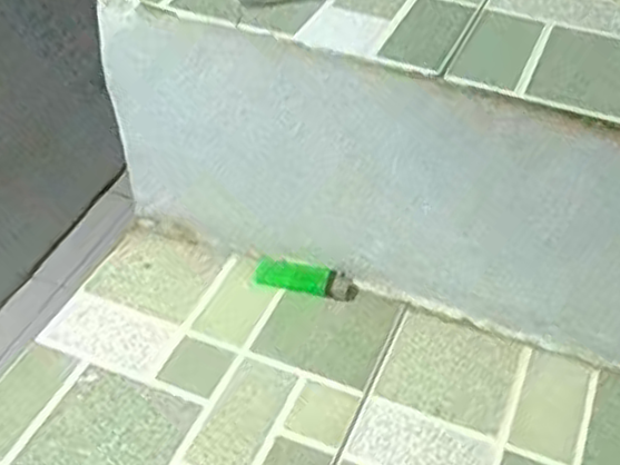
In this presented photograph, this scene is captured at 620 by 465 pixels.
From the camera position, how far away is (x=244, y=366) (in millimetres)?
597

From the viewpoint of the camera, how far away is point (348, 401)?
576 mm

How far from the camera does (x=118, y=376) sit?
1.938ft

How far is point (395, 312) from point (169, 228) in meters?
0.21

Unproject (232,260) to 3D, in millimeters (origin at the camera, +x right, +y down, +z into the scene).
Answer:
(-66, 24, 670)

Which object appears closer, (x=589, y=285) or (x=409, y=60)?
(x=409, y=60)

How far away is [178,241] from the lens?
692 millimetres

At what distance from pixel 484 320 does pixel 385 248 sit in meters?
0.10

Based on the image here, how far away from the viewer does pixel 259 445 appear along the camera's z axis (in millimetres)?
547

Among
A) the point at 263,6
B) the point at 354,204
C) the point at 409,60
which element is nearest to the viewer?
the point at 409,60

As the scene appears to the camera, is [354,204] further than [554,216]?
Yes

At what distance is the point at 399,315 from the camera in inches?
24.97

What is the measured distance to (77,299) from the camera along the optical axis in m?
0.65

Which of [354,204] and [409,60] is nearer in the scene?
[409,60]

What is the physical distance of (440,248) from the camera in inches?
23.90

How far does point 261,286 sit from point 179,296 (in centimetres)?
6.7

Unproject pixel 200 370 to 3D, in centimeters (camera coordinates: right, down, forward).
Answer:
(-8.2, 10.4, 59.7)

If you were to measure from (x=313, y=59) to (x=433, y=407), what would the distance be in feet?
0.86

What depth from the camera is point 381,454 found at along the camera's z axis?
1.777ft

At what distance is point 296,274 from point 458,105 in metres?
0.22

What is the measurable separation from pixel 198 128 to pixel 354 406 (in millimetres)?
243

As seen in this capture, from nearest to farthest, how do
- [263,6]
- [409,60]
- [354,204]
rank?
1. [409,60]
2. [263,6]
3. [354,204]

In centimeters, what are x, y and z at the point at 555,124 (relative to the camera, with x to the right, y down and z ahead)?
(15.1, -6.7, 48.0)
